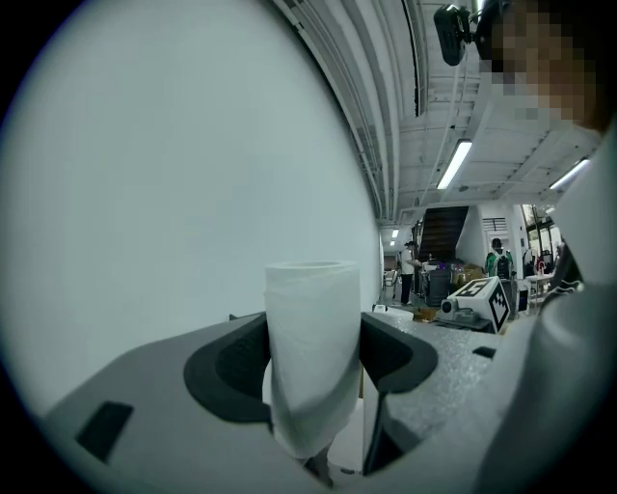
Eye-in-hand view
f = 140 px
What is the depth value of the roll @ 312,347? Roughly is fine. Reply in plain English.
The depth of the roll @ 312,347 is 6 centimetres.
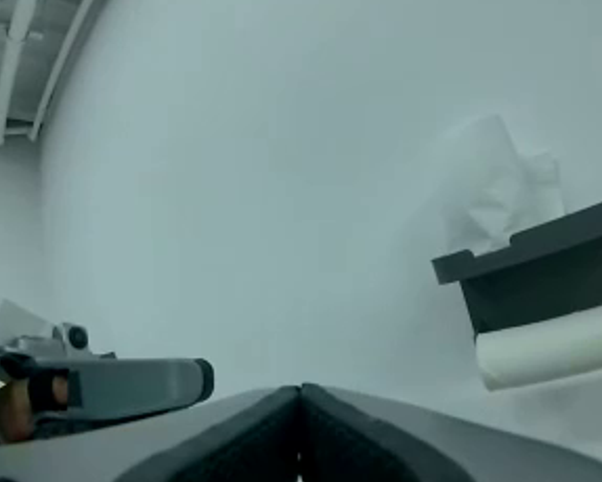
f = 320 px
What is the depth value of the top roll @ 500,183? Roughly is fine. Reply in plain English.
The depth of the top roll @ 500,183 is 23 centimetres.
